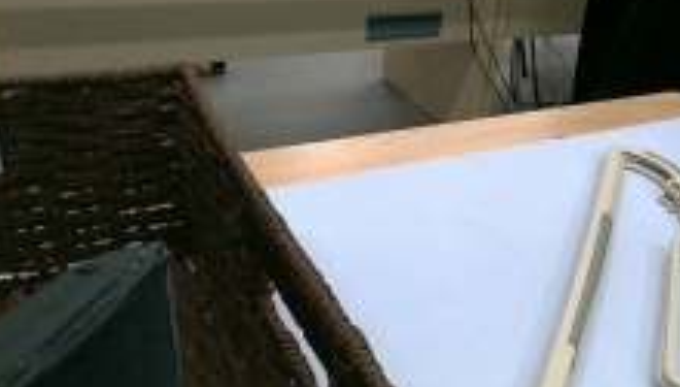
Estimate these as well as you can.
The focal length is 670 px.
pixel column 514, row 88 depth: 199.4 centimetres
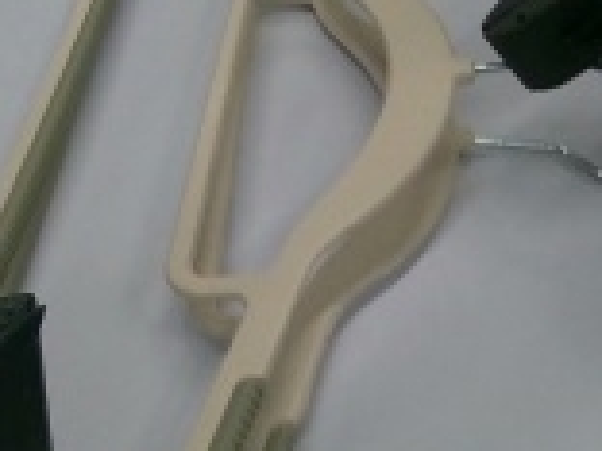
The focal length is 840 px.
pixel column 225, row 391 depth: 18.7 centimetres
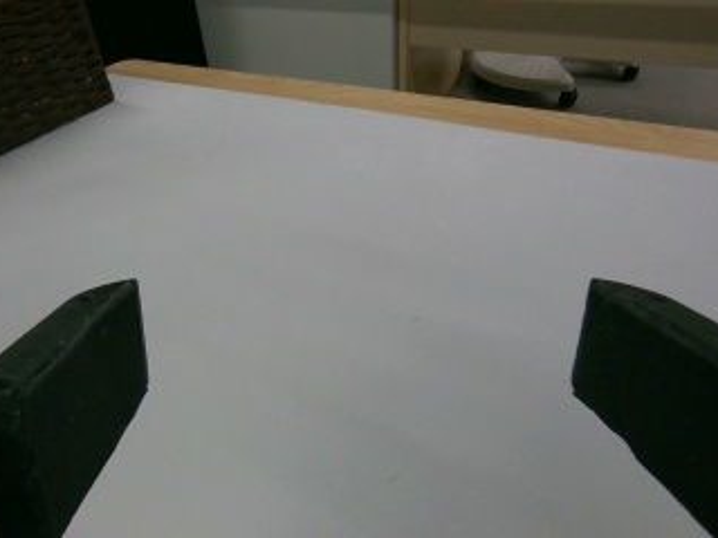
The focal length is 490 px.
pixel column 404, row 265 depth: 28.8 centimetres
